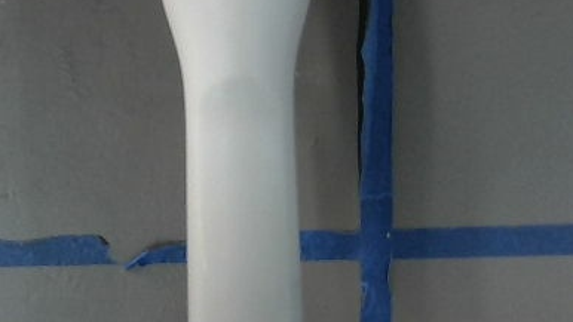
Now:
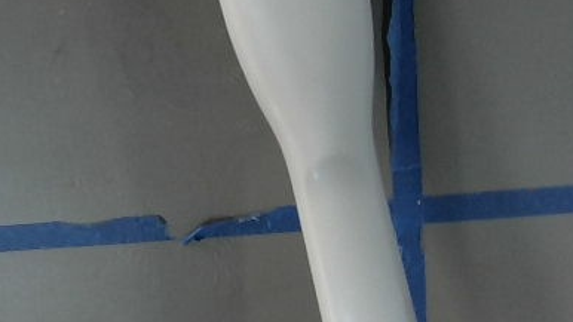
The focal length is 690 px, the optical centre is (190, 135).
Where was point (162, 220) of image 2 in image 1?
[103, 241]
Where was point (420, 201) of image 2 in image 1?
[389, 234]
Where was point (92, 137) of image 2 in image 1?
[30, 143]
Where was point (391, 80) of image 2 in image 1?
[364, 99]
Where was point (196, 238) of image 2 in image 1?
[140, 263]
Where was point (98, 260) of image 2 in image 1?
[30, 282]
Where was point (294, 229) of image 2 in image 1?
hidden
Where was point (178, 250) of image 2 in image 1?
[120, 275]
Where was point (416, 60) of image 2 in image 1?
[392, 77]
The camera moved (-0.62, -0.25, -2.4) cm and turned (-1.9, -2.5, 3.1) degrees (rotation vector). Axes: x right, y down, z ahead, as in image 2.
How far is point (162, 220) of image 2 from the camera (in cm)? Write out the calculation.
In image 1: (103, 241)
Lens distortion: small
Without the rotation = (103, 241) rotated by (1.9, 2.5, -3.1) degrees = (139, 221)
Parallax in x = 139 - 162 = -23 px
Pixels from centre = 139 - 190 = -51 px
Depth = (focal length * move right - pixels from centre * move ahead) / parallax = (690 * (-0.62) - (-51) * (-2.4)) / (-23) = (-427.8 - 122.4) / (-23) = -550.2 / (-23) = 23.9 cm
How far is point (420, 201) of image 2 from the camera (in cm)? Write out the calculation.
In image 1: (389, 234)
Lens distortion: small
Without the rotation = (389, 234) rotated by (1.9, 2.5, -3.1) degrees = (426, 200)
Parallax in x = 426 - 420 = 6 px, too small to triangulate
Depth by eye: about 23.3 cm
